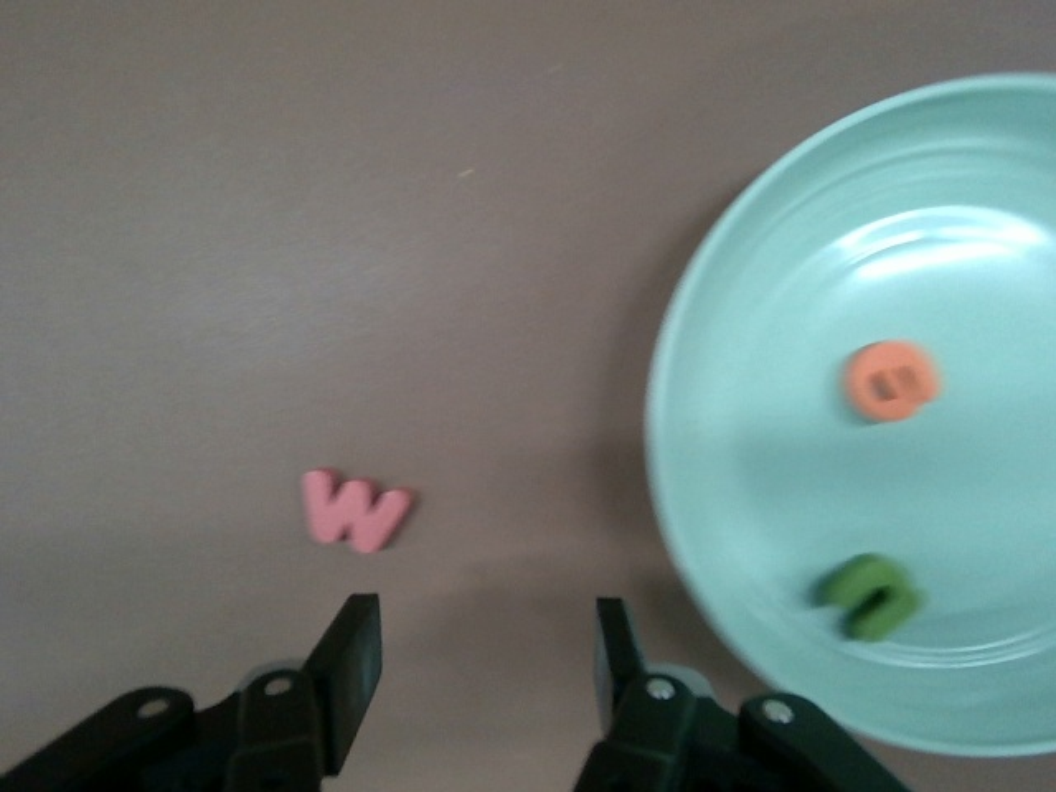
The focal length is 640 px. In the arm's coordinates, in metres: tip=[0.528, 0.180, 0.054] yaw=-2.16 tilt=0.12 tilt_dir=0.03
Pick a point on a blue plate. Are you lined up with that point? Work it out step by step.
Blue plate: pixel (903, 223)
Going straight down, the gripper lands at: (510, 568)
Error right in the image ≈ 0.128 m
Error up in the image ≈ 0.113 m
Image right, in the arm's axes = (cos(yaw), sin(yaw)) = (cos(-2.16), sin(-2.16)) = (-0.556, -0.831)
Image up, in the arm's axes = (-sin(yaw), cos(yaw)) = (0.831, -0.556)
Move = error right × image right + error up × image up = 0.128 × (-0.556, -0.831) + 0.113 × (0.831, -0.556) = (0.023, -0.169) m
Goal = tip + move = (0.528, 0.180) + (0.023, -0.169) = (0.551, 0.011) m
Distance to move = √(0.023² + (-0.169)²) = 0.171 m
Lined up (within 0.02 m)? 0.171 ≥ 0.02, so no
